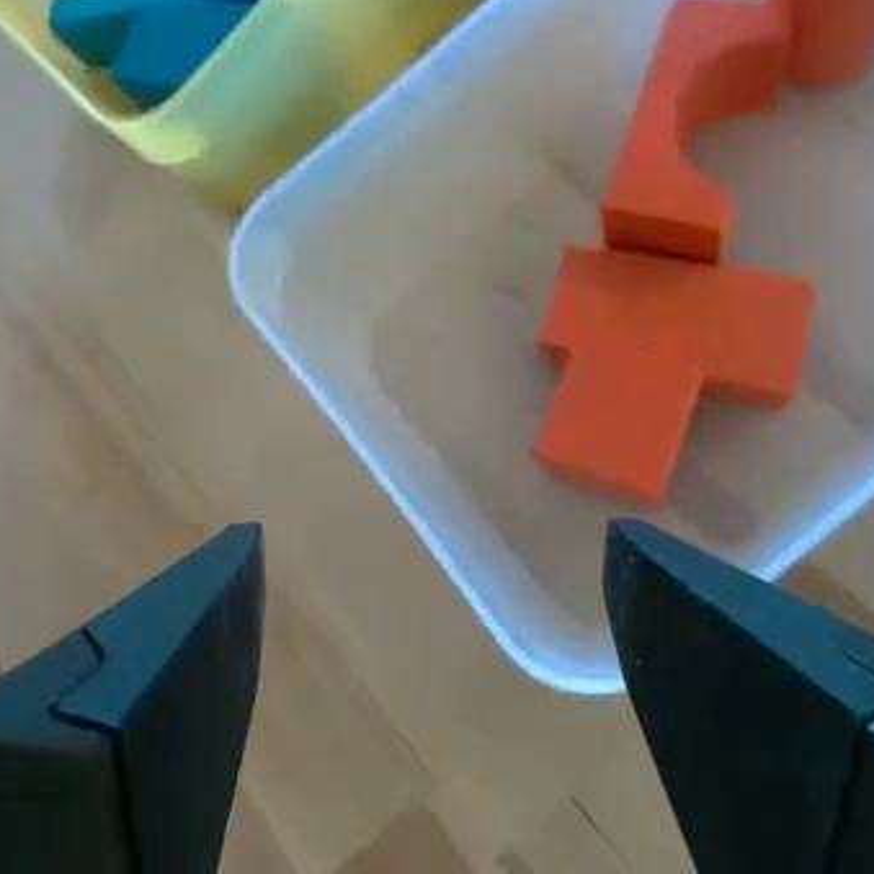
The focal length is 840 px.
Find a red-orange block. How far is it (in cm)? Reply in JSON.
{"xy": [723, 45], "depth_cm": 20.3}
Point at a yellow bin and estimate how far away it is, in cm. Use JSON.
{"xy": [362, 1], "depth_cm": 22.2}
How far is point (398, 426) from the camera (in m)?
0.24
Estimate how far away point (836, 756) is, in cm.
6.1
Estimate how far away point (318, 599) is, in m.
0.24
